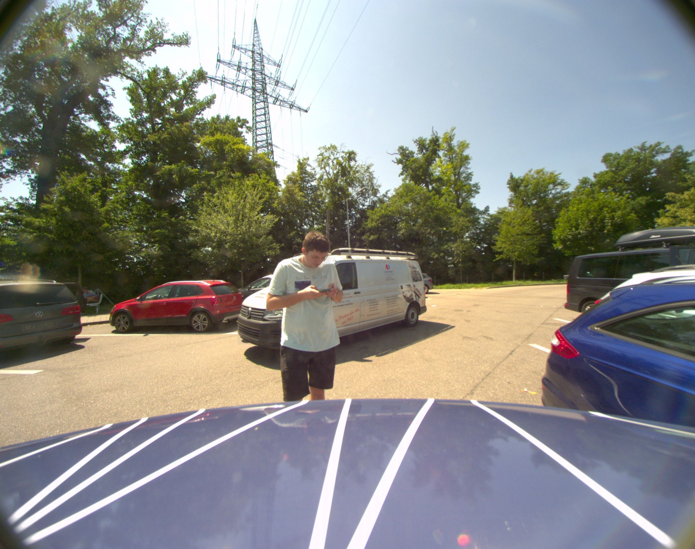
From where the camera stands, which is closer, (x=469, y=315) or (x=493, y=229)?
(x=469, y=315)

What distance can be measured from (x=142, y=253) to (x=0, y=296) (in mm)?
16812

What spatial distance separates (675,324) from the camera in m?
1.29

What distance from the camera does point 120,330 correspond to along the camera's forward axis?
7.10 m

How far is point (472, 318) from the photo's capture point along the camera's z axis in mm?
8427

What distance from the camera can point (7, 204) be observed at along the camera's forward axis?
18034mm

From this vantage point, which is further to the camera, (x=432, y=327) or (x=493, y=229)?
(x=493, y=229)

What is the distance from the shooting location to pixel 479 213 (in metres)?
39.5

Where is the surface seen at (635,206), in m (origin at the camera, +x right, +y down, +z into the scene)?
(51.30, -12.64, 43.61)

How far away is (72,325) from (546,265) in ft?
154

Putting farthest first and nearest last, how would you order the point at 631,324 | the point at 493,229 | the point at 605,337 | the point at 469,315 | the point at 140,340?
1. the point at 493,229
2. the point at 469,315
3. the point at 140,340
4. the point at 605,337
5. the point at 631,324

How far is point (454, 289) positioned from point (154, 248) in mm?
26029

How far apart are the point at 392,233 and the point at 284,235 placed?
14.8 m

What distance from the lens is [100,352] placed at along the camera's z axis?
573 cm

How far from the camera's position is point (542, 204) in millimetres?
38899

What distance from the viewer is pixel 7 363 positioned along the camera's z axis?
17.1 feet

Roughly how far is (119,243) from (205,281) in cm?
761

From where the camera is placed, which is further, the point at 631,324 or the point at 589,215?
the point at 589,215

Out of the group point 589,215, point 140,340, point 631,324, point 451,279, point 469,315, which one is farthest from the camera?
point 451,279

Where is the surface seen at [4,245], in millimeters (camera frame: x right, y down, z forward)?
(-25436, -2326, 18025)

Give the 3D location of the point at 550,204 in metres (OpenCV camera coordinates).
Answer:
(30.64, -11.02, 37.14)

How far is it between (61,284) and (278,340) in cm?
2407

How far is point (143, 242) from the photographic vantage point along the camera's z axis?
2054 cm
